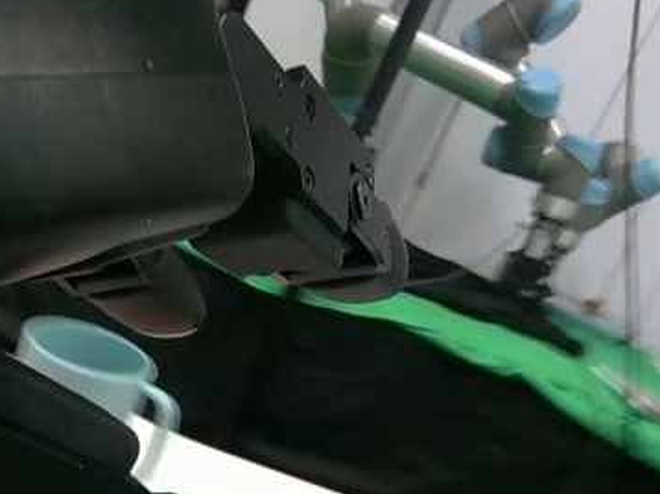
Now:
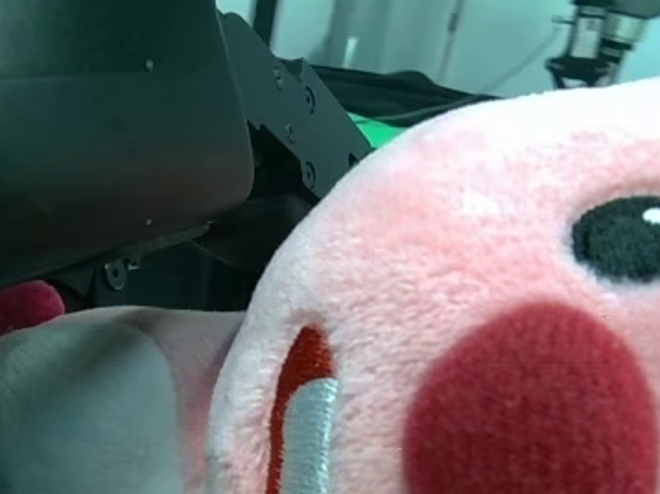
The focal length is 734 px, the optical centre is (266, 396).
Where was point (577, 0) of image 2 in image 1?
[536, 215]
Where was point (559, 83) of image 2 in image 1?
[512, 272]
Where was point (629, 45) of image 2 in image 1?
[566, 250]
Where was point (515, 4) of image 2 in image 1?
[473, 179]
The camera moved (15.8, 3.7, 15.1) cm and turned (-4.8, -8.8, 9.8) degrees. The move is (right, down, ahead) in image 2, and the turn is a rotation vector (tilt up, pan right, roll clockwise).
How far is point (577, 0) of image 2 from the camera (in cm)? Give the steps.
Match in image 1: (536, 215)
Lens distortion: small
Without the rotation = (536, 215) rotated by (4.8, 8.8, -9.8) degrees = (637, 75)
Shift in y = 75 - 0 = 75 px
Pixels from centre = 75 - 396 = -321 px
Depth = (focal length * move down - pixels from centre * move ahead) / shift = (734 * 3.7 - (-321) * 15.1) / 75 = (2715.8 - (-4847.1)) / 75 = 7562.9 / 75 = 100.8 cm
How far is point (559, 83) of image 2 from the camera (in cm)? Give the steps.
Match in image 1: (512, 272)
Lens distortion: small
Without the rotation = (512, 272) rotated by (4.8, 8.8, -9.8) degrees = (618, 143)
Shift in y = 143 - 83 = 60 px
Pixels from centre = 143 - 396 = -253 px
Depth = (focal length * move down - pixels from centre * move ahead) / shift = (734 * 3.7 - (-253) * 15.1) / 60 = (2715.8 - (-3820.3)) / 60 = 6536.1 / 60 = 108.9 cm
